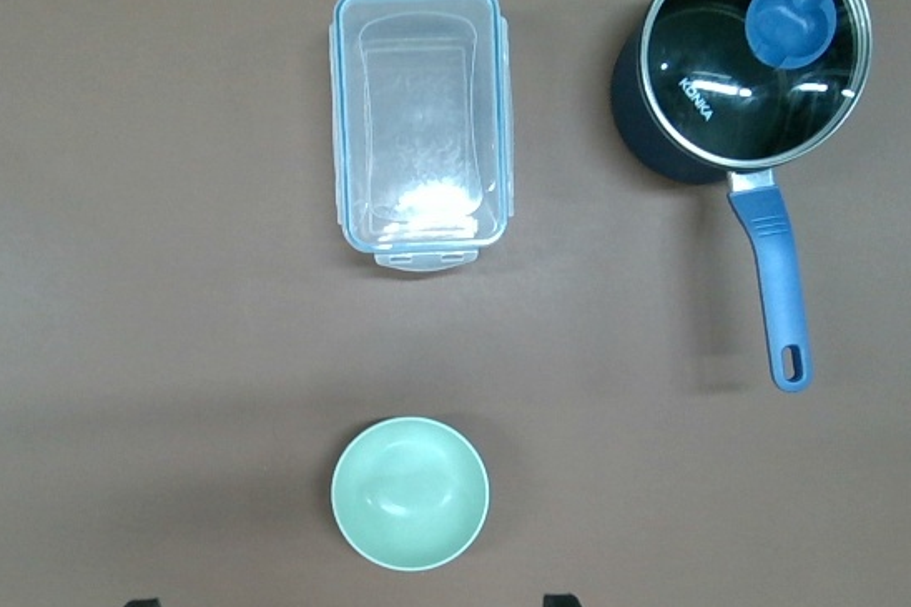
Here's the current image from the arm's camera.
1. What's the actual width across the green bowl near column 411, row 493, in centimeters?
It measures about 13.7 cm.
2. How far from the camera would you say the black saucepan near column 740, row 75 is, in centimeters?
About 47.5 cm.
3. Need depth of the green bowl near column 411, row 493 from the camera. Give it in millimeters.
The depth is 585 mm.
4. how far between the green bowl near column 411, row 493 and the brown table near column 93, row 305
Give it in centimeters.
Estimated: 33.6 cm.
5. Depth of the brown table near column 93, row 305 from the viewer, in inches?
I'd estimate 23.0 in.
